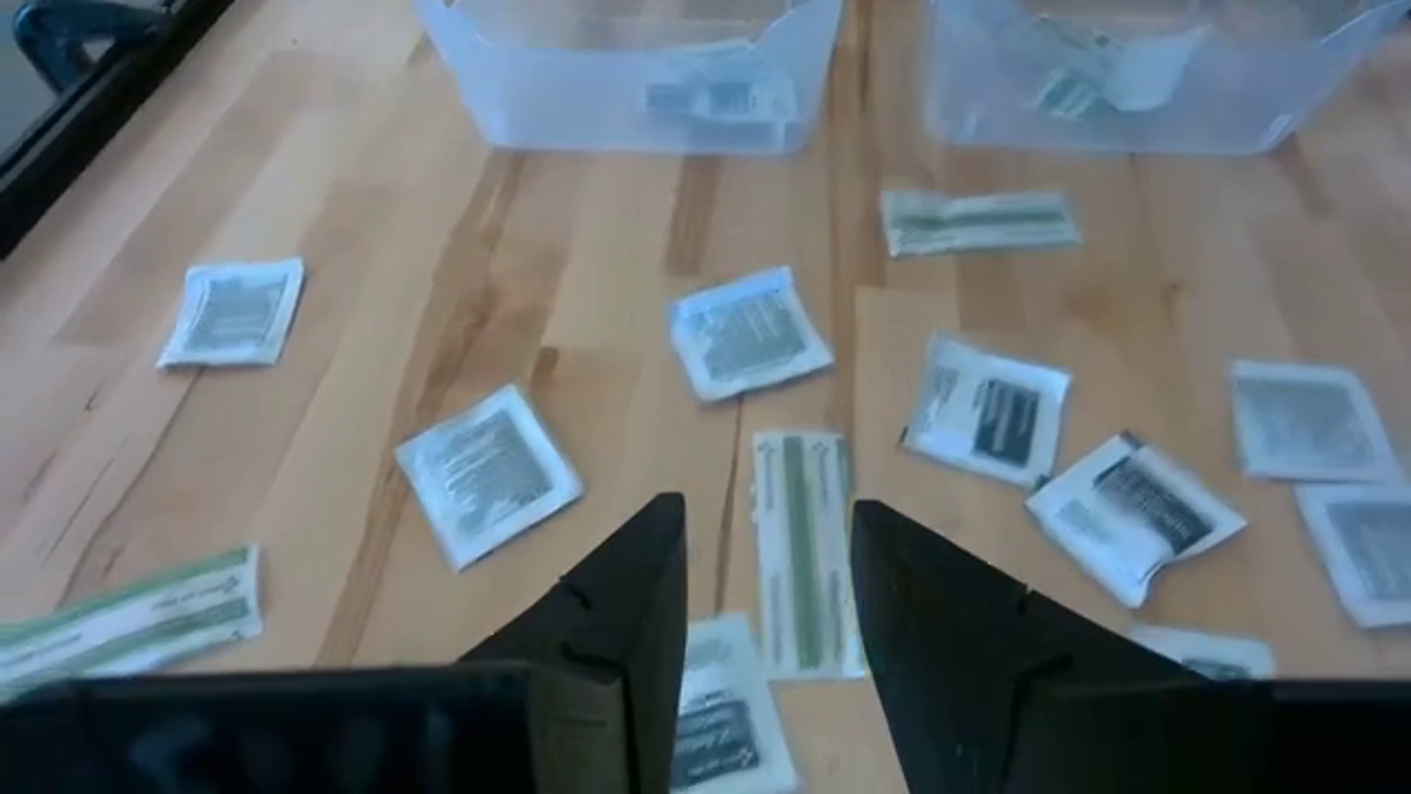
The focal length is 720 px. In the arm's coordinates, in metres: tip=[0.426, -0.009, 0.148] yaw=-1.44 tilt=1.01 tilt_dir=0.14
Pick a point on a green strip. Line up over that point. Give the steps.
Green strip: at (803, 541)
Spot straight below the gripper: (754, 738)
Offset right in the picture ≈ 0.019 m
Offset up in the picture ≈ 0.063 m
Picture right, in the arm's axes = (cos(yaw), sin(yaw)) = (cos(-1.44), sin(-1.44)) = (0.130, -0.991)
Picture up, in the arm's axes = (-sin(yaw), cos(yaw)) = (0.991, 0.130)
Move = offset right × picture right + offset up × picture up = 0.019 × (0.130, -0.991) + 0.063 × (0.991, 0.130) = (0.065, -0.011) m
New position = tip + move = (0.426, -0.009) + (0.065, -0.011) = (0.491, -0.020) m
Distance to move = √(0.065² + (-0.011)²) = 0.066 m
Already lined up (within 0.02 m)? 0.066 ≥ 0.02, so no
